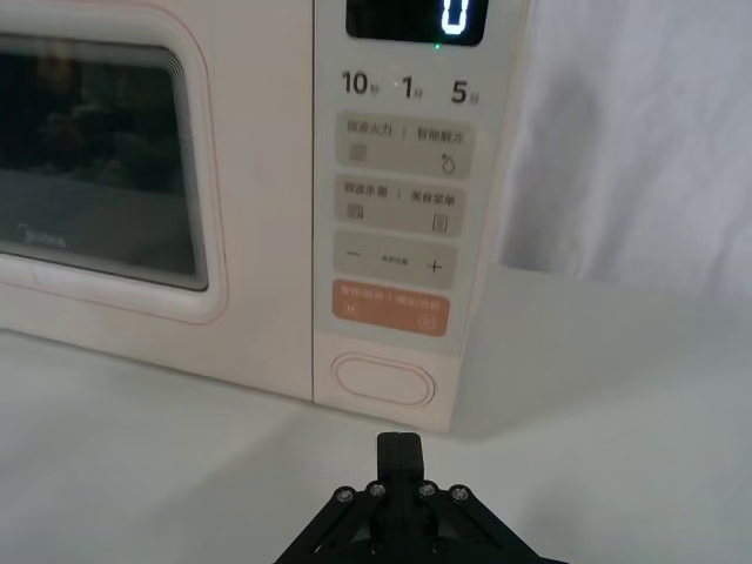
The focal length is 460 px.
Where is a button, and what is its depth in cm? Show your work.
Pixel: (383, 381)
Endpoints: (333, 367), (432, 392)
Size in pixels = √((432 - 333)² + (392 - 367)²) = 102 px
True size ≈ 5.5 cm
Depth = focal length × true size / size in pixels = 460 × 5.5 / 102 = 24.8 cm
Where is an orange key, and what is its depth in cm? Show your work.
Pixel: (391, 310)
Endpoints: (333, 296), (448, 318)
Size in pixels = √((448 - 333)² + (318 - 296)²) = 117 px
True size ≈ 5.8 cm
Depth = focal length × true size / size in pixels = 460 × 5.8 / 117 = 22.8 cm
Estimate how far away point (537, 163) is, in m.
0.51
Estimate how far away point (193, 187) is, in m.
0.23
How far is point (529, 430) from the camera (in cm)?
28.4
